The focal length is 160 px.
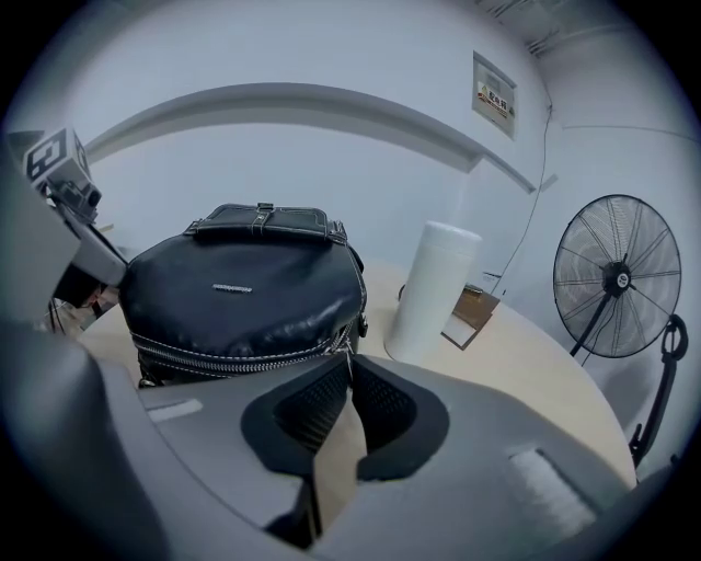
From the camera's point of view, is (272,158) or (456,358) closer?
(456,358)

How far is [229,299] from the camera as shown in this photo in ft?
0.384

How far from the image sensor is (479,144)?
25.78 inches

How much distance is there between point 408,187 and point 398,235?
0.290 metres

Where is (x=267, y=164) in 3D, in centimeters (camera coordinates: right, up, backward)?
(-42.7, 58.6, -71.6)

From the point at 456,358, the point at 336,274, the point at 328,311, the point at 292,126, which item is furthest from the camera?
the point at 292,126

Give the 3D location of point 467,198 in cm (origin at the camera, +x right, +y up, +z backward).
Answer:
(78.9, 52.4, -91.3)

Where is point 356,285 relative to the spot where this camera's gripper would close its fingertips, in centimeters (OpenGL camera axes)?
(1.3, 4.6, -3.1)

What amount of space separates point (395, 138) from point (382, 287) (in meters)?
0.897

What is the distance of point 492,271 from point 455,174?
0.794 m

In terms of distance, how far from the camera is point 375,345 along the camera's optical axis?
21.6 centimetres

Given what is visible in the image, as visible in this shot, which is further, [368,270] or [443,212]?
[443,212]

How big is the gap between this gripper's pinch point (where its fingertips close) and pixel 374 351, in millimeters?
117

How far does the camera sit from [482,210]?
0.924 metres

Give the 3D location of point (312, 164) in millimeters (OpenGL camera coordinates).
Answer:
(-192, 585, -758)

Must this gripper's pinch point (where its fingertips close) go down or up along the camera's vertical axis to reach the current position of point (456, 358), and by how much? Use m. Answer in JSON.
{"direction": "down", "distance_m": 0.069}

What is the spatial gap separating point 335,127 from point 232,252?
36.02 inches

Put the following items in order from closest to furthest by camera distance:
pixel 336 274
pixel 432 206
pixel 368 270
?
pixel 336 274
pixel 368 270
pixel 432 206

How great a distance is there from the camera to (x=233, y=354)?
0.093 metres

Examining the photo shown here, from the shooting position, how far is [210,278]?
13.5cm

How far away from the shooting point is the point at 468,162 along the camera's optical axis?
0.830 m

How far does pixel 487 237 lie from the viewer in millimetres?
987

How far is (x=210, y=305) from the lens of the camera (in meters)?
0.108

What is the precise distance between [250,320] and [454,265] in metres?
0.177

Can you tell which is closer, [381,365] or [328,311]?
[381,365]

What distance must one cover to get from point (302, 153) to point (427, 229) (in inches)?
34.69

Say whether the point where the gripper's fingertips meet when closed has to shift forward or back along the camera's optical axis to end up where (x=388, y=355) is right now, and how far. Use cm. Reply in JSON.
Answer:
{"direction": "forward", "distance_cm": 9.8}
